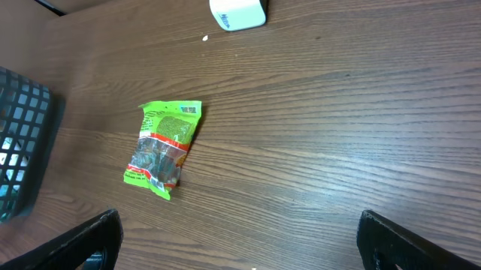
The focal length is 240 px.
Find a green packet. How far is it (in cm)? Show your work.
Pixel: (170, 116)
Endpoints: (143, 187), (173, 101)
Size in pixels = sqrt((173 - 143)**2 + (187 - 101)**2) = 91 px
Actual size ~ 16.7 cm
Distance from the camera = focal length * actual size / size in pixels = 240 * 16.7 / 91 = 44.0 cm
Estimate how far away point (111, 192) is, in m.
0.50
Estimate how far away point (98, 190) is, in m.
0.52
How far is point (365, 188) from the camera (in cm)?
29.9
